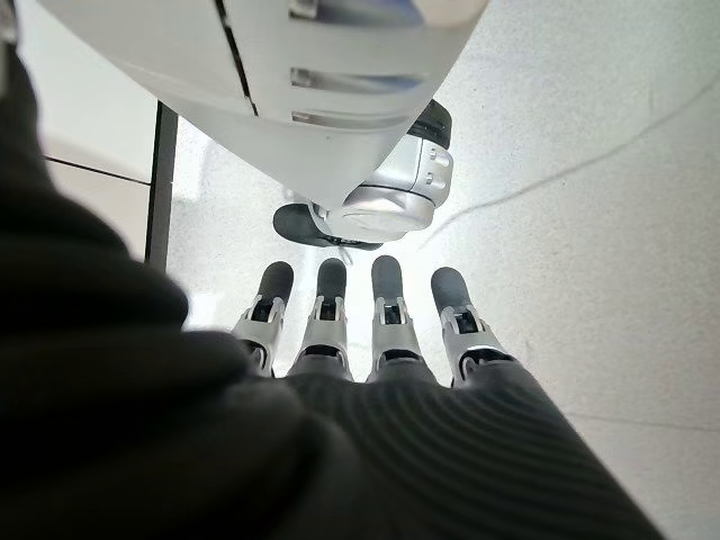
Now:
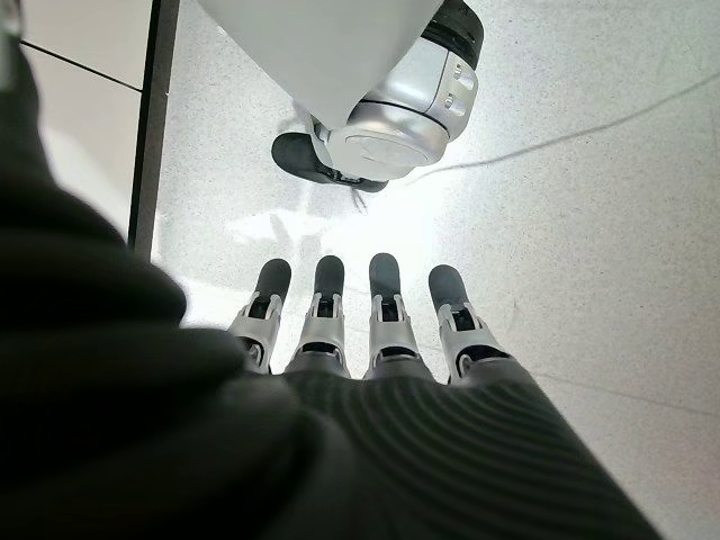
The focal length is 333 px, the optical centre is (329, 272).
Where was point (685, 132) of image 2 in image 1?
[653, 164]
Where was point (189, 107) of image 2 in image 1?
[193, 192]
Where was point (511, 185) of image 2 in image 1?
[500, 230]
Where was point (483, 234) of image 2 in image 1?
[482, 278]
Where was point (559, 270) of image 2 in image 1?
[563, 305]
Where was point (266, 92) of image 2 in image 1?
[263, 172]
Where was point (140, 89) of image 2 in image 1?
[148, 183]
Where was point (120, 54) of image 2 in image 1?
[129, 154]
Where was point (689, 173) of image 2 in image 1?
[665, 200]
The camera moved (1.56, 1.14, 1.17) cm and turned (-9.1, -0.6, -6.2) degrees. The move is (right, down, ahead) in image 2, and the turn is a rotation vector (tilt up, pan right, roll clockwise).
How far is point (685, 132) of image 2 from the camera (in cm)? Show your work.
In image 1: (653, 164)
Lens distortion: too large to triangulate
Estimated depth ≈ 48.4 cm
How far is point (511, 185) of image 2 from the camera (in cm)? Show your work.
In image 1: (500, 230)
Lens distortion: small
Without the rotation = (500, 230) rotated by (9.1, 0.6, 6.2) degrees = (516, 194)
Shift in y = 194 - 185 = 9 px, too small to triangulate
Estimated depth ≈ 52.6 cm
